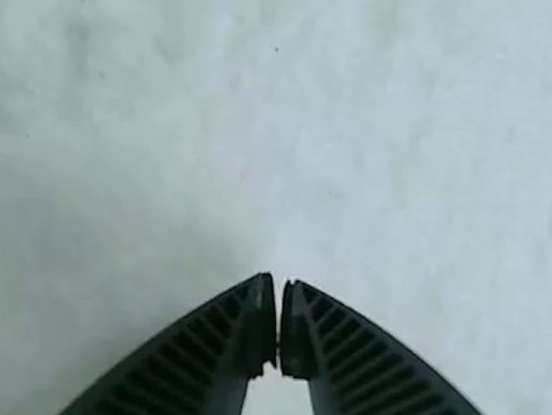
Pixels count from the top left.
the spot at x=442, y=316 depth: 0.175 m.
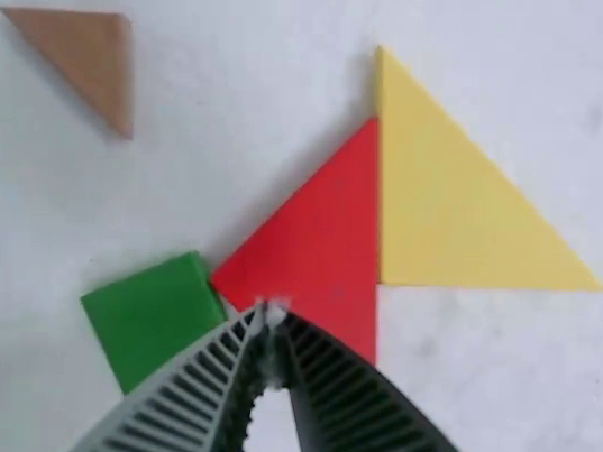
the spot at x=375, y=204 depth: 0.138 m.
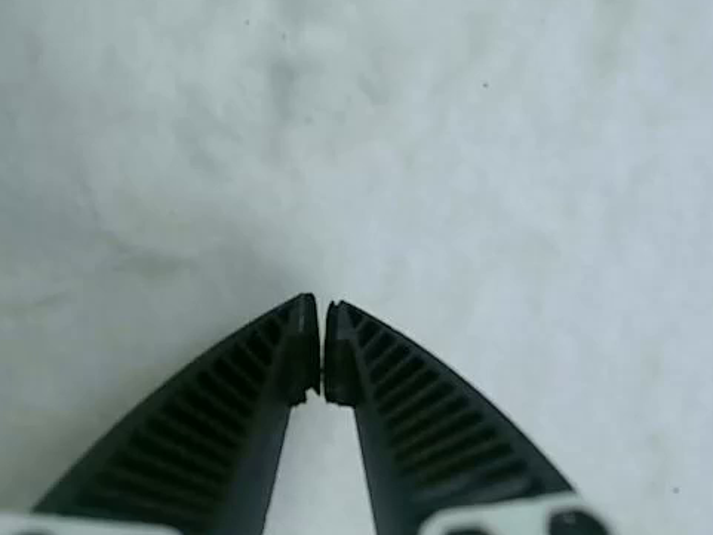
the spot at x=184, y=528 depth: 0.084 m.
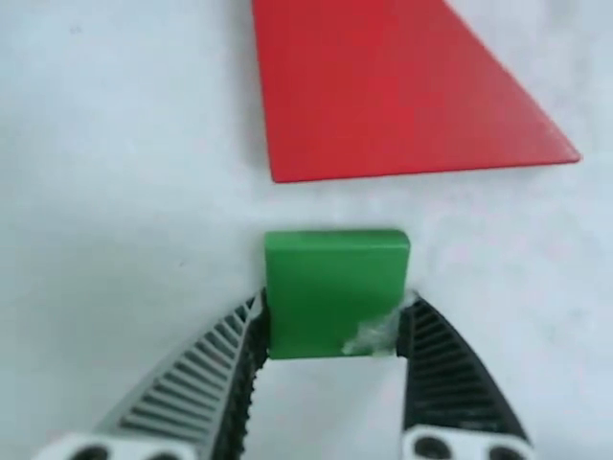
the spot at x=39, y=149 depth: 0.109 m.
